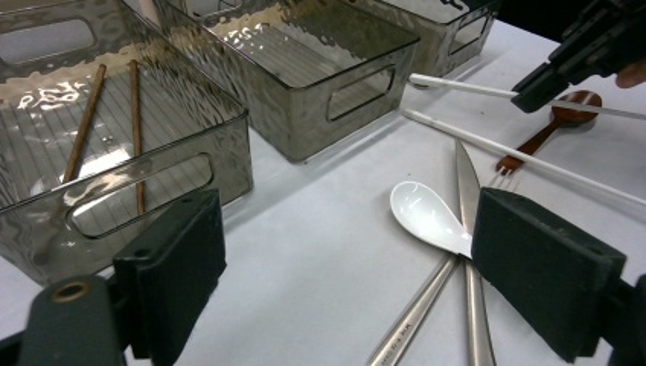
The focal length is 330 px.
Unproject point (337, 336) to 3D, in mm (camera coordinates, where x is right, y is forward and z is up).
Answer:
(9, 200, -93)

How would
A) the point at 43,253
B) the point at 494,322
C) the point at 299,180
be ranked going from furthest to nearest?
the point at 299,180 > the point at 494,322 > the point at 43,253

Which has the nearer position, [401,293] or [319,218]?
[401,293]

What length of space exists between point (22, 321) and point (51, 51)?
0.275 metres

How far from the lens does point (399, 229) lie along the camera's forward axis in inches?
10.05

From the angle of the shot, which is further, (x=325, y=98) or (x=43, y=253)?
(x=325, y=98)

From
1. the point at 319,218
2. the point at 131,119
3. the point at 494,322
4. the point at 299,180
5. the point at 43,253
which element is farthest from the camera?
the point at 131,119

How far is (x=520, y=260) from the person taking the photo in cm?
7.9

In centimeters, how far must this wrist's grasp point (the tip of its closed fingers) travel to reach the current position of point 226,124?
12.6

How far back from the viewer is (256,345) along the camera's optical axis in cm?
19.4

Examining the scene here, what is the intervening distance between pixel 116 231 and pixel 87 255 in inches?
0.83

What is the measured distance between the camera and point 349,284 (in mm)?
223

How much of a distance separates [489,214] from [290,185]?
0.203 m

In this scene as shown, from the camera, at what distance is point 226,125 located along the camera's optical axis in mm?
209

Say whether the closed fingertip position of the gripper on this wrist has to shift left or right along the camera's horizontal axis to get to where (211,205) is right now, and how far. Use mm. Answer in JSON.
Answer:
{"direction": "left", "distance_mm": 38}

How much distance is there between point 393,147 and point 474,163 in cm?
7.6

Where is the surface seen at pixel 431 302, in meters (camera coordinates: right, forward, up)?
(0.072, 0.215, -0.078)

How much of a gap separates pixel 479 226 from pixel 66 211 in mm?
196

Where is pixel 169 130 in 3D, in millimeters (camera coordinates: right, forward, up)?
(-144, 311, 50)

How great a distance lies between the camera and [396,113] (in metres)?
0.354

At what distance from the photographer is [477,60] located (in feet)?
1.457

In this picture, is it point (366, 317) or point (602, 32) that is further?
point (602, 32)

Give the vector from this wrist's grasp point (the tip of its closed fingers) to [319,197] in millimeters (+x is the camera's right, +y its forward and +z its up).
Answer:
(-12, 158, -4)

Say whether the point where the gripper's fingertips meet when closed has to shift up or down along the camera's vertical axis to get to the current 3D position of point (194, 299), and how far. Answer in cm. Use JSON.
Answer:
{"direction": "down", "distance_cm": 1.9}

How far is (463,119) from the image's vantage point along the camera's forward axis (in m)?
0.355

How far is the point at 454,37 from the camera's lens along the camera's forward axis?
1.193 ft

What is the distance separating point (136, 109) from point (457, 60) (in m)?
0.371
